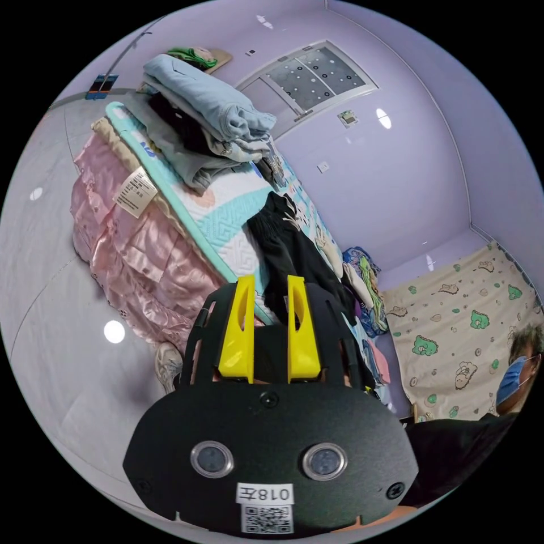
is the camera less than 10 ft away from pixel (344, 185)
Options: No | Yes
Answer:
Yes
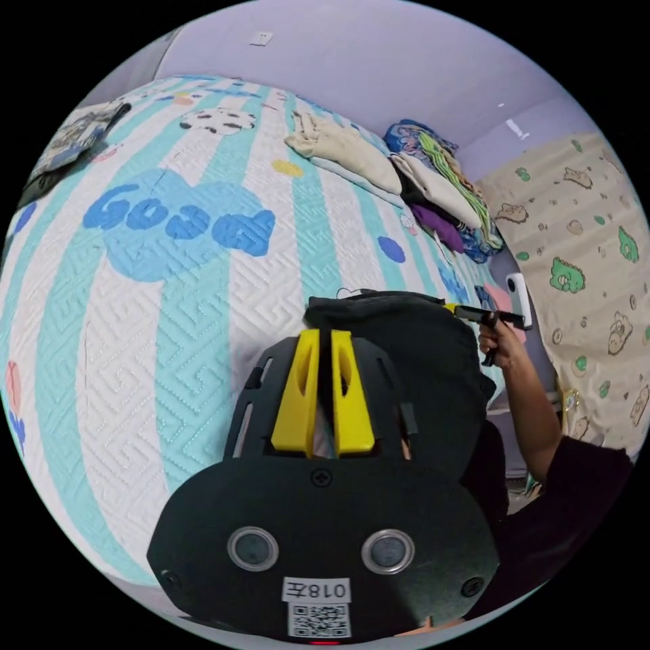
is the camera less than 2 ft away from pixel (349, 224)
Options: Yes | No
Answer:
Yes
